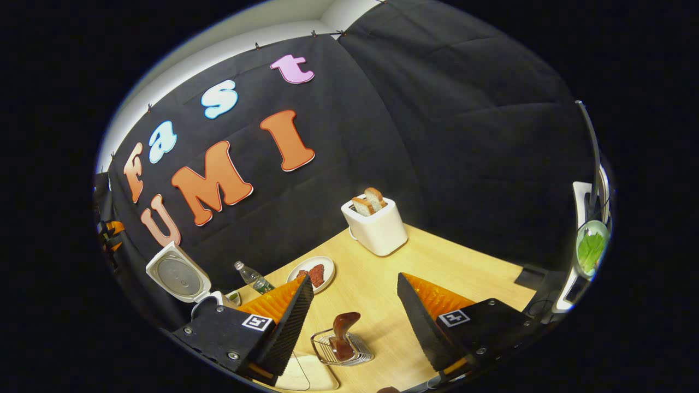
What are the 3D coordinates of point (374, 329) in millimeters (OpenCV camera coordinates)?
(49, 304, 267)

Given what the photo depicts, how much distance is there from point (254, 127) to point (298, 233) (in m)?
0.573

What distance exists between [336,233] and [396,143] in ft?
2.029

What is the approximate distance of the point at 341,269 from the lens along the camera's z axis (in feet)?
1.681

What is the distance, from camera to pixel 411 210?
38.81 inches

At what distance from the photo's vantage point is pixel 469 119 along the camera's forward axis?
0.517 meters

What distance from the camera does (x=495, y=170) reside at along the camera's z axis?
0.528 meters

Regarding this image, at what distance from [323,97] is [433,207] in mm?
872

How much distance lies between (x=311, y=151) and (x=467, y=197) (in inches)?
29.97

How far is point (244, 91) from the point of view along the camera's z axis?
54.3cm

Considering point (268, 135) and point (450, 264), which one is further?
point (268, 135)

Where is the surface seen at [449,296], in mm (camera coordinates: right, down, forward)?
(68, 76, 90)

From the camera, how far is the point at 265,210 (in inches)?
27.24

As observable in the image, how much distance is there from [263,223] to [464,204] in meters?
0.941

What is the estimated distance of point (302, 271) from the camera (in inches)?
22.15

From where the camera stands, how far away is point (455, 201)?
0.773m

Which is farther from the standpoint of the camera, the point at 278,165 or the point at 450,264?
the point at 278,165

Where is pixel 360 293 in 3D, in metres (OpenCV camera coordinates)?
(0.024, 0.270, 0.390)

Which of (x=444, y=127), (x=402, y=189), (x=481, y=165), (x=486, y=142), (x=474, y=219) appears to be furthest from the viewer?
(x=402, y=189)

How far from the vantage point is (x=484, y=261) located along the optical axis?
0.946 ft

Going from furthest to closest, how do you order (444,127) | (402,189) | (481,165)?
(402,189)
(444,127)
(481,165)

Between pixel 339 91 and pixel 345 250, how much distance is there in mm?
815
